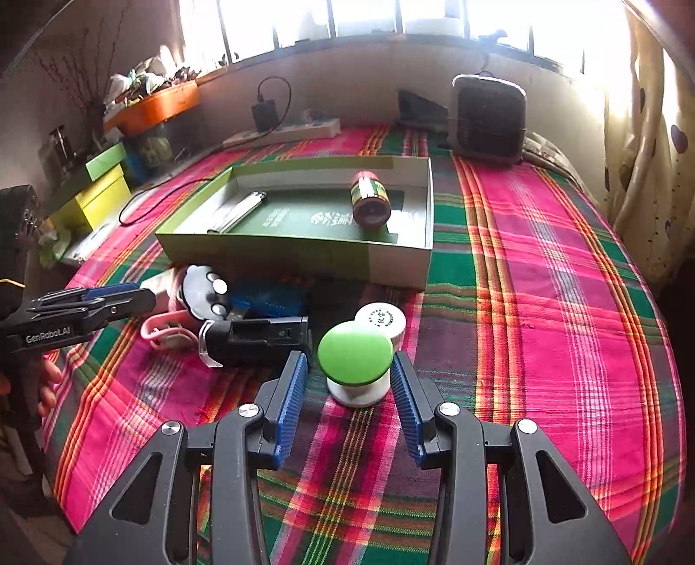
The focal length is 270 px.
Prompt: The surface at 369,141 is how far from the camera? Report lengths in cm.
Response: 41.1 centimeters

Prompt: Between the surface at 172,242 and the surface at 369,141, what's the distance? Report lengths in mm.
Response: 358 millimeters

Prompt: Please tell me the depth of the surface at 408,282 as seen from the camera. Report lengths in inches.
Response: 6.8 inches

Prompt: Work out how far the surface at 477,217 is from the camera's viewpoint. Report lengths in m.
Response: 0.228 meters

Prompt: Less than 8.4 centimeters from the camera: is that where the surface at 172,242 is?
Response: nope

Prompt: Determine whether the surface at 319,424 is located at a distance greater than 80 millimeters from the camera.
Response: yep

